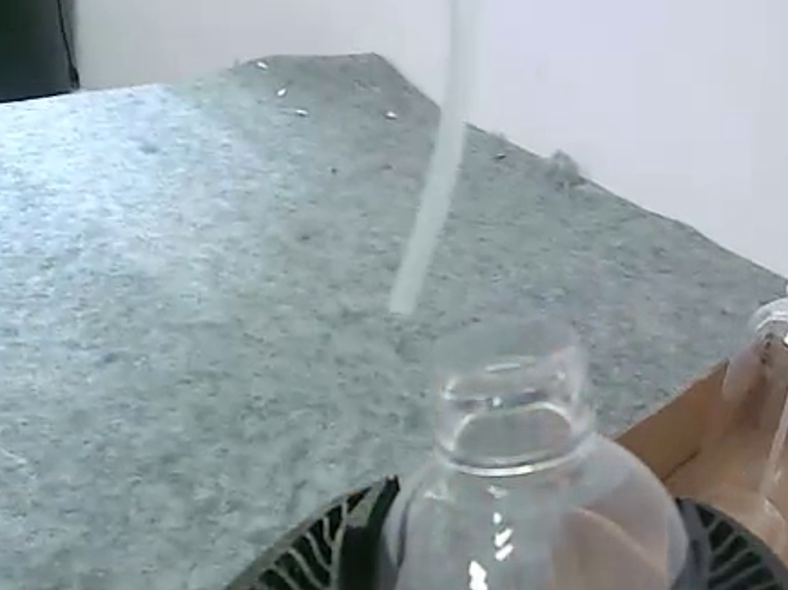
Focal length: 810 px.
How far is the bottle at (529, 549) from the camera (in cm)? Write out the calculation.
True span ≈ 4.2 cm
Endpoints: (383, 549), (687, 549)
Span in pixels = 687 - 383 = 304 px
Distance from the camera = focal length * true span / span in pixels = 810 * 4.2 / 304 = 11.2 cm
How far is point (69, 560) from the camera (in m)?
0.27
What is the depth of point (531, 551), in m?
0.11
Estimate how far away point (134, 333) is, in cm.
37.6
